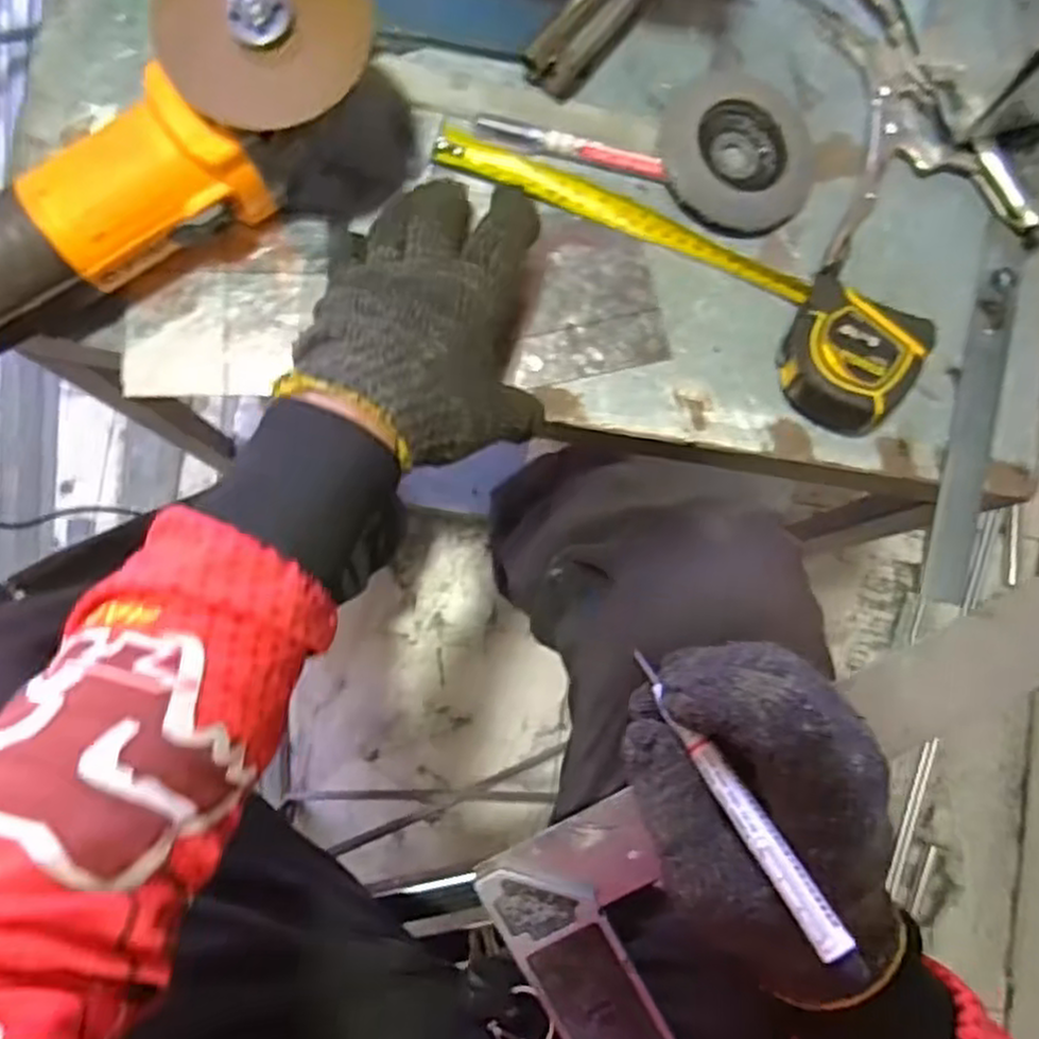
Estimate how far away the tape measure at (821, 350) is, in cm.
43.6
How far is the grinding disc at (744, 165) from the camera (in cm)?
45.4
